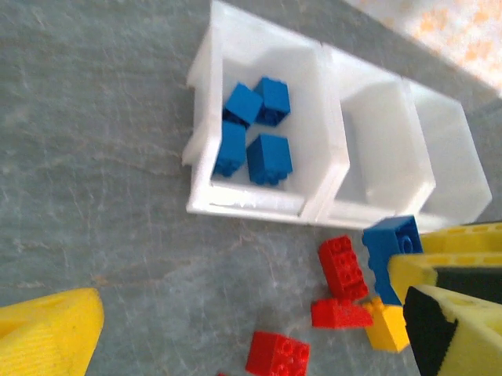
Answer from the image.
For alignment with the small red plastic brick located at (276, 354), would you move the gripper left or right?
=> right
What's the left/right, up/down, in/out move that gets the jaws onto the blue lego located at (276, 107)?
=> right by 2.5 cm / up by 0.9 cm / forward by 25.5 cm
gripper cam: up or down to line up with the small red plastic brick located at (276, 354)?
=> down
What lateral offset separates the small blue plastic brick located at (269, 157) from the gripper's fingertips?
=> right by 1.7 cm
How deep is the small blue plastic brick located at (269, 157) relative to the fingertips, in the gripper's pointing direction?
=> 20.8 cm
Measured only along the gripper's pointing direction, how far away from the fingertips is the small red plastic brick located at (276, 354)?
=> 8.3 cm
